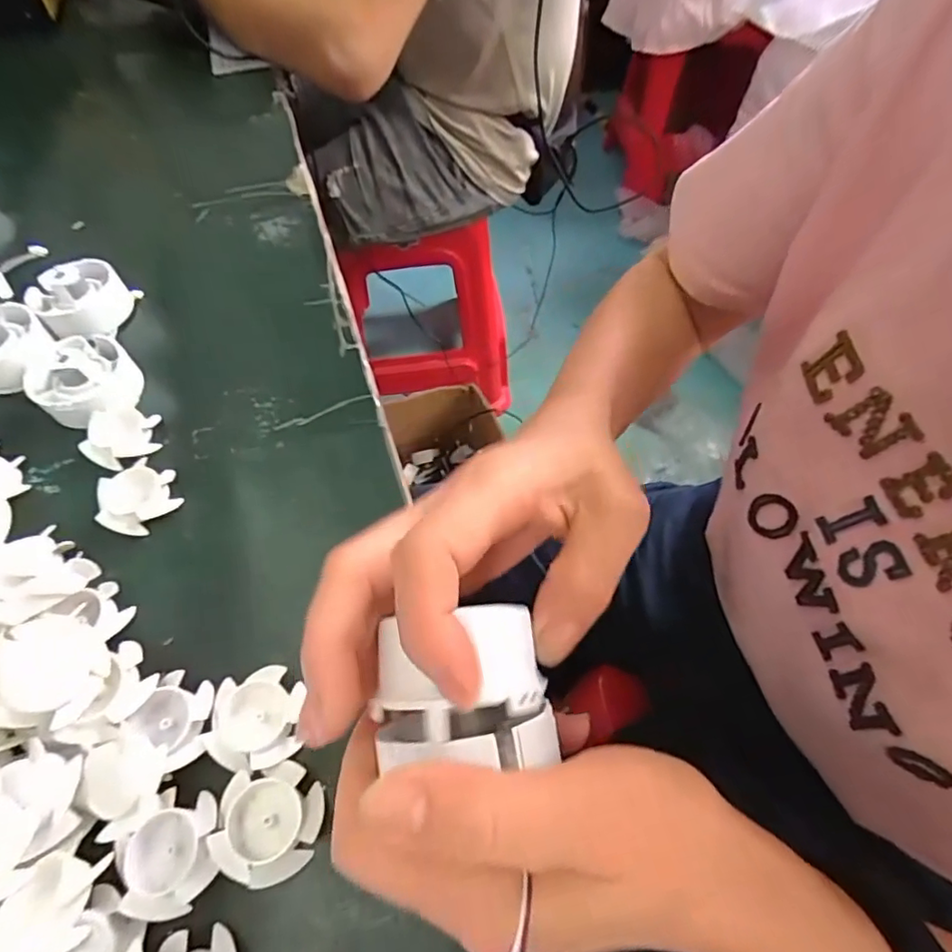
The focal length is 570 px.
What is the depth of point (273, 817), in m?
0.21
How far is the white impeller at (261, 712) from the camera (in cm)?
24.1
